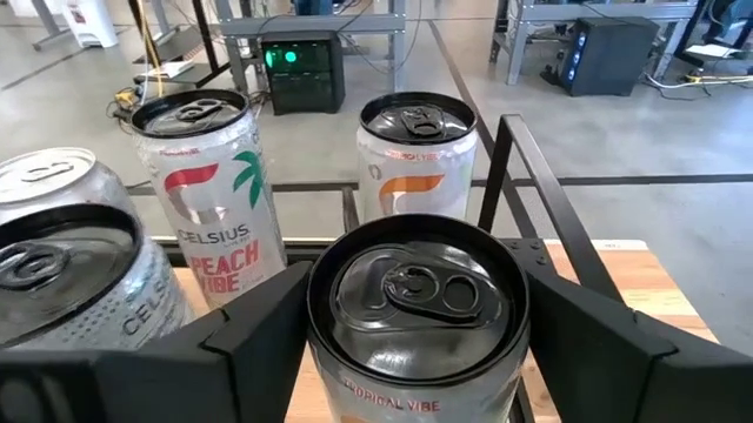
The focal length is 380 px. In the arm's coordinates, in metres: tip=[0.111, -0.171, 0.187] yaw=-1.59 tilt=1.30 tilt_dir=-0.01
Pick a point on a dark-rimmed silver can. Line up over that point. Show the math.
Dark-rimmed silver can: at (418, 295)
Going straight down, the gripper lands at: (418, 277)
Gap right in the image ≈ -0.001 m
Gap up in the image ≈ -0.015 m
Image right, in the arm's axes = (cos(yaw), sin(yaw)) = (cos(-1.59), sin(-1.59)) = (-0.019, -1.000)
Image up, in the arm's axes = (-sin(yaw), cos(yaw)) = (1.000, -0.019)
Move = gap right × image right + gap up × image up = -0.001 × (-0.019, -1.000) + (-0.015) × (1.000, -0.019) = (-0.015, 0.001) m
New position = tip + move = (0.111, -0.171) + (-0.015, 0.001) = (0.096, -0.170) m
Distance to move = √((-0.015)² + 0.001²) = 0.015 m
Lined up already (within 0.02 m)? 0.015 < 0.02, so yes
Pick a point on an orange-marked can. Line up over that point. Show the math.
Orange-marked can: at (418, 141)
Going straight down, the gripper lands at: (418, 277)
Gap right in the image ≈ 0.005 m
Gap up in the image ≈ 0.069 m
Image right, in the arm's axes = (cos(yaw), sin(yaw)) = (cos(-1.59), sin(-1.59)) = (-0.019, -1.000)
Image up, in the arm's axes = (-sin(yaw), cos(yaw)) = (1.000, -0.019)
Move = gap right × image right + gap up × image up = 0.005 × (-0.019, -1.000) + 0.069 × (1.000, -0.019) = (0.069, -0.006) m
New position = tip + move = (0.111, -0.171) + (0.069, -0.006) = (0.180, -0.177) m
Distance to move = √(0.069² + (-0.006)²) = 0.069 m
Lined up already (within 0.02 m)? 0.069 ≥ 0.02, so no
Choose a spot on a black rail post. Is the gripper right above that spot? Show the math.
Black rail post: at (498, 163)
Going straight down, the gripper lands at: (418, 277)
Gap right in the image ≈ 0.062 m
Gap up in the image ≈ 0.138 m
Image right, in the arm's axes = (cos(yaw), sin(yaw)) = (cos(-1.59), sin(-1.59)) = (-0.019, -1.000)
Image up, in the arm's axes = (-sin(yaw), cos(yaw)) = (1.000, -0.019)
Move = gap right × image right + gap up × image up = 0.062 × (-0.019, -1.000) + 0.138 × (1.000, -0.019) = (0.137, -0.065) m
New position = tip + move = (0.111, -0.171) + (0.137, -0.065) = (0.248, -0.236) m
Distance to move = √(0.137² + (-0.065)²) = 0.152 m
Lined up (within 0.02 m)? 0.152 ≥ 0.02, so no
